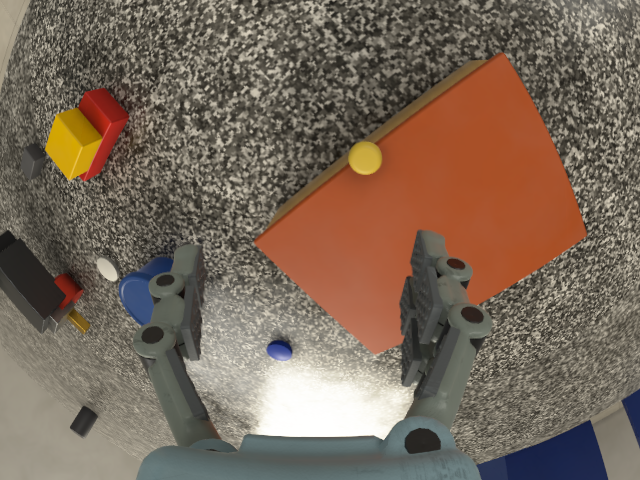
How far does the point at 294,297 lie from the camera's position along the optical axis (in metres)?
0.344

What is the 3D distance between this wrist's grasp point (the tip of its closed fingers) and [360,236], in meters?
0.090

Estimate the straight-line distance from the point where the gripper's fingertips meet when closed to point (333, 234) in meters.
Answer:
0.087

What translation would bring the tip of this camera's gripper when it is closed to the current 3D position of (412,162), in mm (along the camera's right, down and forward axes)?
(66, -64, 47)

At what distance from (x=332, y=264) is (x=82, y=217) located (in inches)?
13.76

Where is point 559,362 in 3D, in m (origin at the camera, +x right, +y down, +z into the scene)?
(0.355, 0.181, 0.346)

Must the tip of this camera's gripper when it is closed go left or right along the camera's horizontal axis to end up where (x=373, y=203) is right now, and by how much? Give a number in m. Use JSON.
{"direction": "right", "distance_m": 0.043}

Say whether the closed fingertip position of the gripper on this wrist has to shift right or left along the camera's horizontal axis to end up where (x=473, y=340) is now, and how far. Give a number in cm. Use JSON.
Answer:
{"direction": "right", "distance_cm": 5.2}

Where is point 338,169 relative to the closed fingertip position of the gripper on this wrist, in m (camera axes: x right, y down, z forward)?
(0.019, -0.064, 0.074)

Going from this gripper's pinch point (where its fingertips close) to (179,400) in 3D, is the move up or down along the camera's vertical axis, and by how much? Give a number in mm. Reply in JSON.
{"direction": "down", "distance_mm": 28}

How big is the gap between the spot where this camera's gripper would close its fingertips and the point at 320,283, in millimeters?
111

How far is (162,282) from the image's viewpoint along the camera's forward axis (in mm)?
111

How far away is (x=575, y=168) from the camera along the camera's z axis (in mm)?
219

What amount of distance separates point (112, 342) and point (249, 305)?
0.360 m

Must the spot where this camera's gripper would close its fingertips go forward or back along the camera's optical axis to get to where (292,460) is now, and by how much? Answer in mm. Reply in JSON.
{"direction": "back", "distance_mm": 98}

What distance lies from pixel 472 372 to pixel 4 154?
0.792 metres

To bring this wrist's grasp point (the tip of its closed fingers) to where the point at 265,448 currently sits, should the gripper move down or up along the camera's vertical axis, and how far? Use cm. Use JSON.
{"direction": "down", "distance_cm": 2.7}

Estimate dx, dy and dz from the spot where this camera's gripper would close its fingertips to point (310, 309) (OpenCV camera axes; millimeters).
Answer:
(-5, 65, 205)

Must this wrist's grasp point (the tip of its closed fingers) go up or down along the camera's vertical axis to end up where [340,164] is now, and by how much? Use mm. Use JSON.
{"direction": "up", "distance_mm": 70}

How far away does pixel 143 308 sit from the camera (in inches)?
12.72
